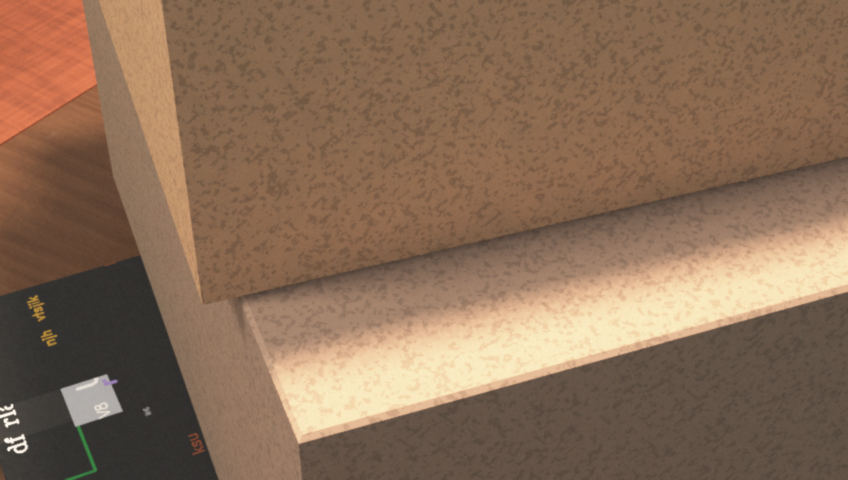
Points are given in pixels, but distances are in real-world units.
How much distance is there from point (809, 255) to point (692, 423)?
33 millimetres

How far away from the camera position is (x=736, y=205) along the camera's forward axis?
244 millimetres

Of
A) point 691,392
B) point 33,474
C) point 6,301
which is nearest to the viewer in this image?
point 691,392

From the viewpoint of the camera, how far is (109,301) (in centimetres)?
36.9

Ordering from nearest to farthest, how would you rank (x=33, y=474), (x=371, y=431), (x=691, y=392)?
(x=371, y=431) → (x=691, y=392) → (x=33, y=474)

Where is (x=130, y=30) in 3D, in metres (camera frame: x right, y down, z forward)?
(-0.048, -0.034, 0.240)

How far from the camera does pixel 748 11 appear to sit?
0.225m

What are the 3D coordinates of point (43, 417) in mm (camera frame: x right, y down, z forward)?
(-88, 41, 340)

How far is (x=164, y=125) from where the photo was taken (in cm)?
22.1

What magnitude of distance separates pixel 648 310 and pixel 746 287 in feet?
0.055

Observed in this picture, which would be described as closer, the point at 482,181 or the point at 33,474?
the point at 482,181

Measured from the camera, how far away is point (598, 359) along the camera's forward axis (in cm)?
21.8

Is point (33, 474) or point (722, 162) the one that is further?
point (33, 474)

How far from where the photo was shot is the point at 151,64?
0.721 ft

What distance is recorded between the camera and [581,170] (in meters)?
0.234

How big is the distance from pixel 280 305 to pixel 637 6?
7.0 cm

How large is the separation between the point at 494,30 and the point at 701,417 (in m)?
0.073

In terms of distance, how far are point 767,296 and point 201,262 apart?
87 millimetres

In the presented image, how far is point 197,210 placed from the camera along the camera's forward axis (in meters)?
0.213

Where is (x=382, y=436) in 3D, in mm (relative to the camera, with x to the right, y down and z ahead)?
(-6, 28, 211)

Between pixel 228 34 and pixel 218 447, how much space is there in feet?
0.440

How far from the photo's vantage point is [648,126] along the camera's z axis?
233mm
